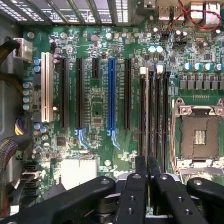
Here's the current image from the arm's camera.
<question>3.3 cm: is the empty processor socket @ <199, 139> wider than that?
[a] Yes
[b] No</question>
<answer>a</answer>
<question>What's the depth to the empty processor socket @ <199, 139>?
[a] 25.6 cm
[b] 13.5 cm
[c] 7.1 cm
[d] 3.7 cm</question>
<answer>a</answer>
